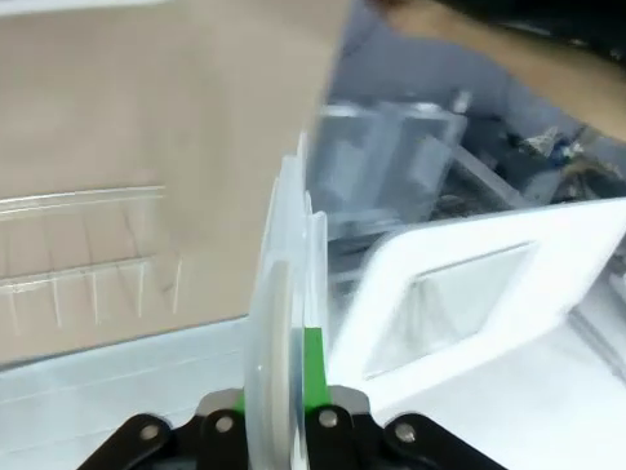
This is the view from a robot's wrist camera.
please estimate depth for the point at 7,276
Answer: Close to 39.5 cm.
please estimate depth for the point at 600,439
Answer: Close to 138.5 cm.
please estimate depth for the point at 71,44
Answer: Close to 30.8 cm.
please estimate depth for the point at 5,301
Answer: Close to 40.8 cm.
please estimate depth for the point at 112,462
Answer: Close to 8.8 cm.
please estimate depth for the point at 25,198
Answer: Close to 36.2 cm.
